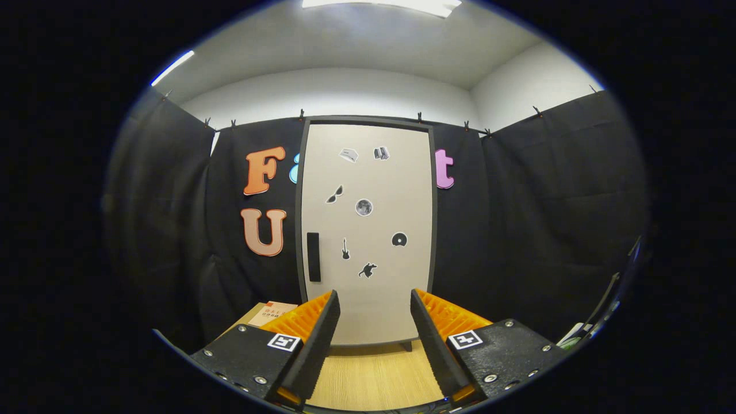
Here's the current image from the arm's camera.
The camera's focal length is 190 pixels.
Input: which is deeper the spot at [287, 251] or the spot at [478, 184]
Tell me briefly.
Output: I think the spot at [478, 184].
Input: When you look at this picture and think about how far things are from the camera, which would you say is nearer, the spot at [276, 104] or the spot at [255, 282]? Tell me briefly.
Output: Pretty sure it's the spot at [255, 282].
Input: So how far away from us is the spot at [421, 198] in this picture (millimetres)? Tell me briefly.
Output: The camera is 397 mm from the spot at [421, 198].
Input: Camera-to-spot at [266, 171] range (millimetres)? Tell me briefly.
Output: Roughly 768 mm.
